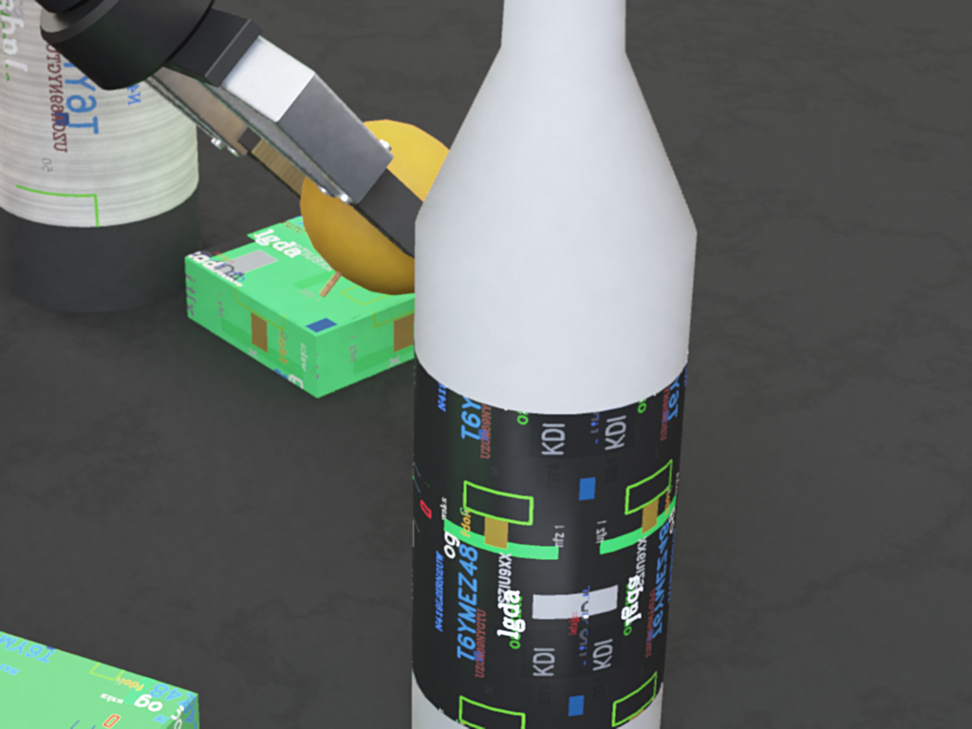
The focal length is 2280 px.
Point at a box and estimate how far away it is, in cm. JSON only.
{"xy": [290, 314], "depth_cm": 89.9}
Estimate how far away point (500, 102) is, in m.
0.585
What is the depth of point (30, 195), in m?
0.935
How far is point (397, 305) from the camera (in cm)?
91.0
